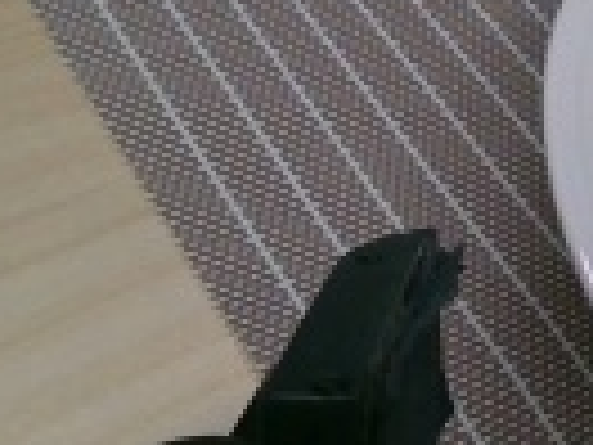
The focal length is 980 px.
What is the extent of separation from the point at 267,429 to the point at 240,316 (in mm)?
105

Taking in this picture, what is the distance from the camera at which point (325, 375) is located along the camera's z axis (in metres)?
0.077

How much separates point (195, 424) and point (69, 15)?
98 mm

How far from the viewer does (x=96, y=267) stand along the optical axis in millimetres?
186

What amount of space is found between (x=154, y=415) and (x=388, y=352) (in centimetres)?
9.6

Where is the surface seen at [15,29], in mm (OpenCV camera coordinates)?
(-54, -39, 220)

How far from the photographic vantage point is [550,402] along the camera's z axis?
17.1 centimetres

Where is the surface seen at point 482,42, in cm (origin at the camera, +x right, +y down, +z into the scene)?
(4.3, -4.2, 22.7)

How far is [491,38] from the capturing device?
228 mm

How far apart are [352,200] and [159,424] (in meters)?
0.058

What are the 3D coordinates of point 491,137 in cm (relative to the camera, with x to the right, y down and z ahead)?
(4.2, -1.9, 20.9)

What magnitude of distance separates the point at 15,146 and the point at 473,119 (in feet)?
0.294

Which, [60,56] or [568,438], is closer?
[568,438]

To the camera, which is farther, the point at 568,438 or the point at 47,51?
the point at 47,51

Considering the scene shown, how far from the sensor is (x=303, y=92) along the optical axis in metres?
0.213

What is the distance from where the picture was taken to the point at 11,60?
21.5 centimetres

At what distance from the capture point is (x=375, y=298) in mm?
88

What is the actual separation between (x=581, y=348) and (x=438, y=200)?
43mm

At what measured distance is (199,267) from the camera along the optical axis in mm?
186

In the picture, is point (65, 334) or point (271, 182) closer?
point (65, 334)

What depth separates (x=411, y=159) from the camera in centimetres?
20.4
